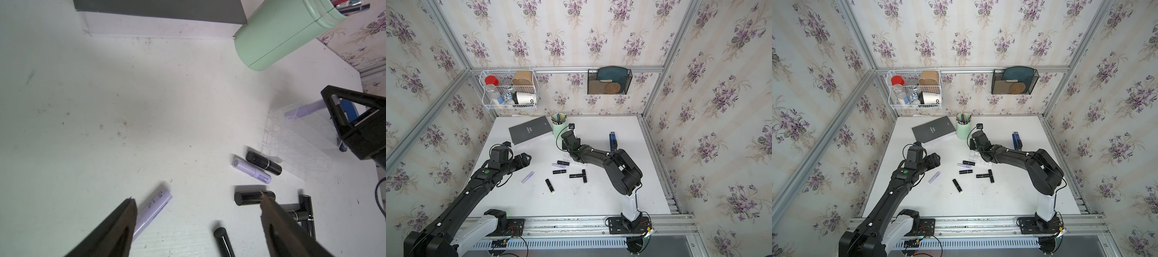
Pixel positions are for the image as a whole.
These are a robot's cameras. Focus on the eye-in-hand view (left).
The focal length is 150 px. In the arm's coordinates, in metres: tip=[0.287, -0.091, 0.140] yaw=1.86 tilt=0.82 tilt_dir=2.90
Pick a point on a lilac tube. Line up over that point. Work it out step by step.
Lilac tube: pixel (153, 208)
Spot straight below the gripper: (153, 177)
Offset right in the picture ≈ 0.000 m
Offset up in the picture ≈ -0.034 m
Picture right, in the arm's axes = (cos(yaw), sin(yaw)) = (cos(1.86), sin(1.86)) = (-0.285, 0.958)
Picture up, in the arm's axes = (-sin(yaw), cos(yaw)) = (-0.958, -0.285)
Move = offset right × picture right + offset up × picture up = 0.000 × (-0.285, 0.958) + (-0.034) × (-0.958, -0.285) = (0.033, 0.010) m
New position = tip + move = (0.287, -0.091) + (0.033, 0.010) = (0.320, -0.081) m
Distance to move = √(0.033² + 0.010²) = 0.034 m
Lined up already (within 0.02 m)? 0.034 ≥ 0.02, so no
